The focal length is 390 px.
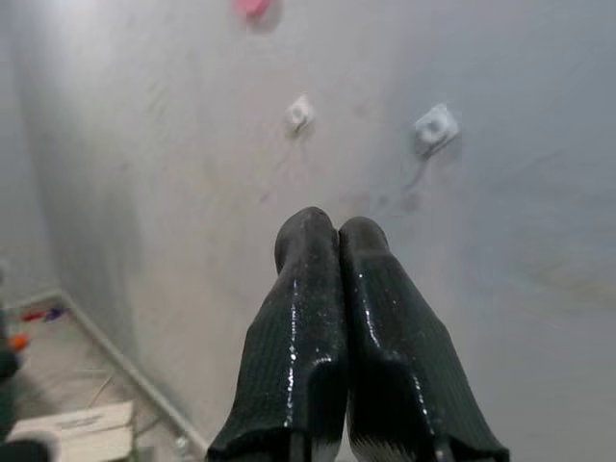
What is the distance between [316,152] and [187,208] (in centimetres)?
40.4

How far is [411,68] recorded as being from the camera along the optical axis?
460mm

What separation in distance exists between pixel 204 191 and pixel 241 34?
0.31 meters

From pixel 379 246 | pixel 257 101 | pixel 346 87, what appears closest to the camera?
pixel 379 246

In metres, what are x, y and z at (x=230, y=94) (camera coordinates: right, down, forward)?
(-0.139, -0.234, 0.697)

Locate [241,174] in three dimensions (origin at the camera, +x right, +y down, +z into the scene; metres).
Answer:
(-0.123, -0.094, 0.719)

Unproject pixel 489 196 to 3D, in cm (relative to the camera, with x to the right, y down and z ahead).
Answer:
(19.6, -3.2, 42.2)

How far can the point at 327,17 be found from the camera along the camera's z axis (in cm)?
52.8

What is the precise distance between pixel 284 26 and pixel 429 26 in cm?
23.5

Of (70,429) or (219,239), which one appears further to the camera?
(70,429)

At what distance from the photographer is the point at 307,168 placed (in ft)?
1.97

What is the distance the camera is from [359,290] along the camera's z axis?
0.220 feet

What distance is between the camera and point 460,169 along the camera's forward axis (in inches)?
17.30

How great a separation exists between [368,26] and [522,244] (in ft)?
1.05

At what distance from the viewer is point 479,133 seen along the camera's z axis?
0.42 meters

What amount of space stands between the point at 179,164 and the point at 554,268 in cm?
72.5

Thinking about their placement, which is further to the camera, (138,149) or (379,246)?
(138,149)

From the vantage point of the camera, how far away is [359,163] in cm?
53.2

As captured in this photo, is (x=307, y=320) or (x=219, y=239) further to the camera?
(x=219, y=239)

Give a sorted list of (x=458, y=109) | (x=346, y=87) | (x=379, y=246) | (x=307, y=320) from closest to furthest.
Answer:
(x=307, y=320) < (x=379, y=246) < (x=458, y=109) < (x=346, y=87)

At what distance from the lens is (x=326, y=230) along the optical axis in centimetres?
8.8

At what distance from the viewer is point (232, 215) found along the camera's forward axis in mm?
763

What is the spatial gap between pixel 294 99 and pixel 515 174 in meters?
0.33
